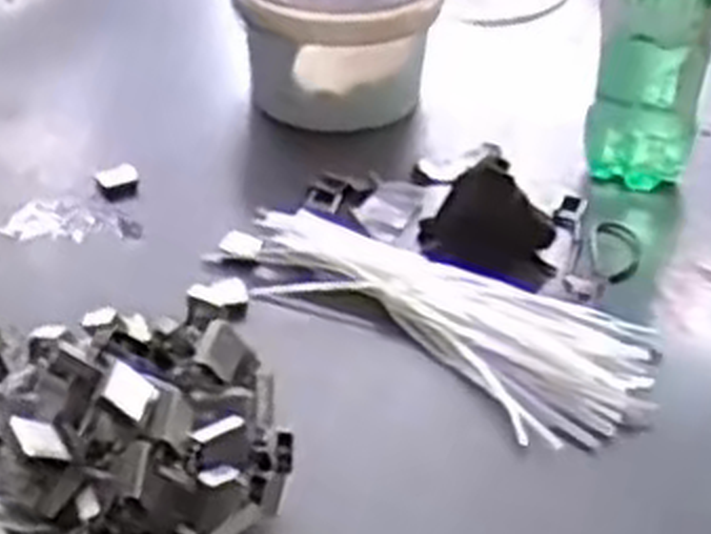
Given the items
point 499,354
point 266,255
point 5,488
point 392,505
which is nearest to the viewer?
point 5,488

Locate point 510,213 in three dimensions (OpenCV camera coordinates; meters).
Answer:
(0.127, -0.044, 0.976)

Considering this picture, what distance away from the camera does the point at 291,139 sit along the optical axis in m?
1.187

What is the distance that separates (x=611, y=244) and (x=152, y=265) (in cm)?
39.9

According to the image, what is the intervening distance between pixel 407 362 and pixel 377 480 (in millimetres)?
124

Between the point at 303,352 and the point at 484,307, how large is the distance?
145 millimetres

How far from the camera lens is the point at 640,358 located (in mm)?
892

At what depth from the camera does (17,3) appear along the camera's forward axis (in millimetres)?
1275

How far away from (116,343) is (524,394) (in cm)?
32.5

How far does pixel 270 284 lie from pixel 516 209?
210 millimetres

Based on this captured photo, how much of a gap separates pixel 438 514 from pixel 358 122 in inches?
19.57

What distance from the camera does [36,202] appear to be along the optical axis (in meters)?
1.038

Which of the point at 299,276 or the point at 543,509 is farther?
the point at 299,276

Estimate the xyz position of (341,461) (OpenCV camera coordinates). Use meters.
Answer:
(-0.009, 0.130, 0.808)

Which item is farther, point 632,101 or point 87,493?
point 632,101

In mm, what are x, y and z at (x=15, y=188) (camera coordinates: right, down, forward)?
(-294, -69, 1042)

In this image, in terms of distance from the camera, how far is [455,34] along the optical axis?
4.087ft

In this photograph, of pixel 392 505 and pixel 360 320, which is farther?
pixel 360 320

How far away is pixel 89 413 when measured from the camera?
0.669 m

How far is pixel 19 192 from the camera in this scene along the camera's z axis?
1042mm

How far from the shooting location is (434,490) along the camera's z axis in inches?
31.59

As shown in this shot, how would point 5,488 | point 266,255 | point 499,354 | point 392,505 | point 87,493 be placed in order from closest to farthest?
point 87,493 < point 5,488 < point 392,505 < point 499,354 < point 266,255

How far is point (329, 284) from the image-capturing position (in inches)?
37.67
